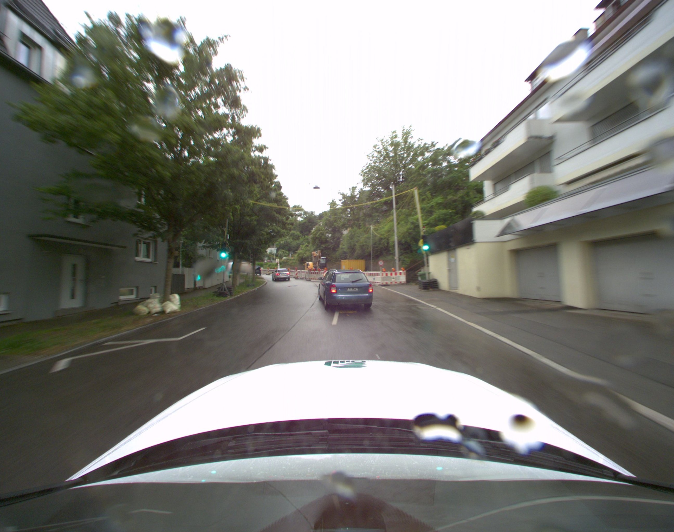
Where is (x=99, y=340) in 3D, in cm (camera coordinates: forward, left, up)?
(617, 593, -184)

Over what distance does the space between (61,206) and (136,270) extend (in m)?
4.11

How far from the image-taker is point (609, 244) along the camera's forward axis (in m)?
7.09

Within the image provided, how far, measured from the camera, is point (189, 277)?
17.5 metres

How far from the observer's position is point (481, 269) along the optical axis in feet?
35.4

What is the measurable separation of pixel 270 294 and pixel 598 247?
1456 centimetres

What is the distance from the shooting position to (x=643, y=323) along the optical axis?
526 cm

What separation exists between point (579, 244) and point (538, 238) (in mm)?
1537

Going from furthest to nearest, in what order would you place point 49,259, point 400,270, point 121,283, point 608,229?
point 400,270, point 121,283, point 49,259, point 608,229

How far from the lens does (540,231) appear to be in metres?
8.95

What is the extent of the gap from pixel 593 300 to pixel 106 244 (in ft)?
57.0

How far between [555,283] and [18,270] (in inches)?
700

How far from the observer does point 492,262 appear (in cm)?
1083

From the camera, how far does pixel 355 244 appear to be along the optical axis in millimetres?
33293

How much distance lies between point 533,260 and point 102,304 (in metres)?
17.7

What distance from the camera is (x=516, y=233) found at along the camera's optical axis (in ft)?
32.3

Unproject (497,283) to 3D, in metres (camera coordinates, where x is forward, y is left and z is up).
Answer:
(10.77, -6.64, -0.79)

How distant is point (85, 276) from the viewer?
1022 cm

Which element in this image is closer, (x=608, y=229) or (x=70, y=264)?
(x=608, y=229)

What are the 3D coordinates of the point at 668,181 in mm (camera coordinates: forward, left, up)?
(5521, -7159, 1787)

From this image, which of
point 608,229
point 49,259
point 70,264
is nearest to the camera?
point 608,229

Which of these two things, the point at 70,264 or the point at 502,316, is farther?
the point at 70,264

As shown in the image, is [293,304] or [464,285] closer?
[293,304]
